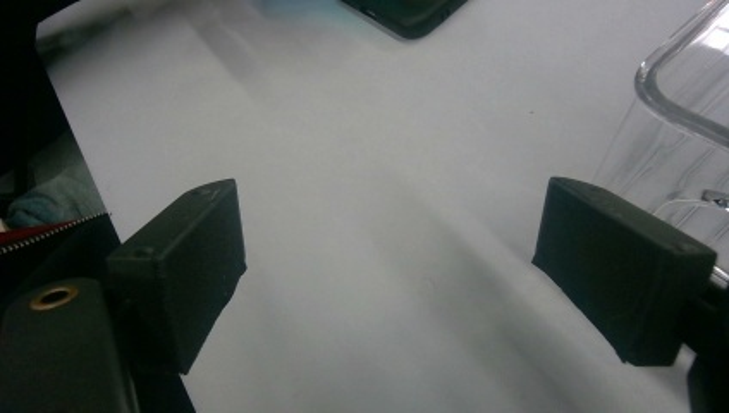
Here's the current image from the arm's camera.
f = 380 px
Depth to the surface at column 557, row 117, please. Answer: 15.8 centimetres.
Need the closer of the surface at column 198, row 73 and the surface at column 678, row 298 to the camera. Answer: The surface at column 678, row 298.
Can you tell how far the surface at column 265, row 214 is from the camera? Answer: 17.9 centimetres.
Need the camera-distance difference: the surface at column 332, row 147 minus the surface at column 186, row 250. Answer: 11.3 centimetres.
Distance from the surface at column 274, row 310 to the surface at column 678, row 298? Answer: 13.4 centimetres.
What's the z-distance of the surface at column 274, row 310 from the camera? Answer: 15.6 centimetres.
What is the true 3D distance from the surface at column 198, row 73 to the surface at column 332, row 147? Answer: 12.3 centimetres.
